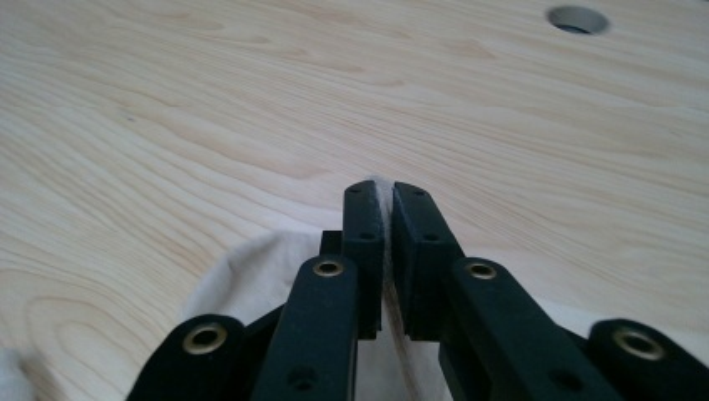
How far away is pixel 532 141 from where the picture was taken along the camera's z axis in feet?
0.693

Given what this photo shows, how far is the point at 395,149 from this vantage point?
20.9cm

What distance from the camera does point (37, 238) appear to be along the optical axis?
179 mm

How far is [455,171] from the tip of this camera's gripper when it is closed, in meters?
0.100

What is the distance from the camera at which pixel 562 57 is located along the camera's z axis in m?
0.262

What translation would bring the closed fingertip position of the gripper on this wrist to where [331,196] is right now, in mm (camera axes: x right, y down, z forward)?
(-20, -9, 77)

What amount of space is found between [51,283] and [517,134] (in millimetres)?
252

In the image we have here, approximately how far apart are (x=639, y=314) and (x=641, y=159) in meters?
0.097

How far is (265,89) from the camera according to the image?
0.814ft

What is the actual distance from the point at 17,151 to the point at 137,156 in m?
0.077

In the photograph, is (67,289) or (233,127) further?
(233,127)

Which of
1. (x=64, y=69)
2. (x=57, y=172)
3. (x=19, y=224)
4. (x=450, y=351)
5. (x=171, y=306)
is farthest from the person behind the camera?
(x=64, y=69)

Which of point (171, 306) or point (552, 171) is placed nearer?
point (171, 306)

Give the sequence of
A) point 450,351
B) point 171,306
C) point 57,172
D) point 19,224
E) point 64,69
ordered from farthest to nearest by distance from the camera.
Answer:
point 64,69 > point 57,172 > point 19,224 > point 171,306 > point 450,351

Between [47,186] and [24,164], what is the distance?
29 millimetres

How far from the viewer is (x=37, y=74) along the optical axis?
0.881 ft

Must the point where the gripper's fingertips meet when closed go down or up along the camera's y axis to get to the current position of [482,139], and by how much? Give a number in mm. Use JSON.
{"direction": "up", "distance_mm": 42}

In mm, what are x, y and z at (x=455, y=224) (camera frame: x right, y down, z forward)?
(50, 12, 177)

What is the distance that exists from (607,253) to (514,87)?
125 mm

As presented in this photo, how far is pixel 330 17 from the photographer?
12.08 inches

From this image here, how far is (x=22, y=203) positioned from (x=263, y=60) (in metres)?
0.170

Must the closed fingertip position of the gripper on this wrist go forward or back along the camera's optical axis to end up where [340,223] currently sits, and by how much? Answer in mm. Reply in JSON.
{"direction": "forward", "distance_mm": 67}

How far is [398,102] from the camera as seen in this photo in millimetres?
235

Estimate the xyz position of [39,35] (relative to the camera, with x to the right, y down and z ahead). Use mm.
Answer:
(-264, -138, 303)

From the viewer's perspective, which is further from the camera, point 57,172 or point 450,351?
point 57,172

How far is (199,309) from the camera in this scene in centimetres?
15.3

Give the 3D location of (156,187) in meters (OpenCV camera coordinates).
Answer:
(-0.107, -0.007, 0.197)
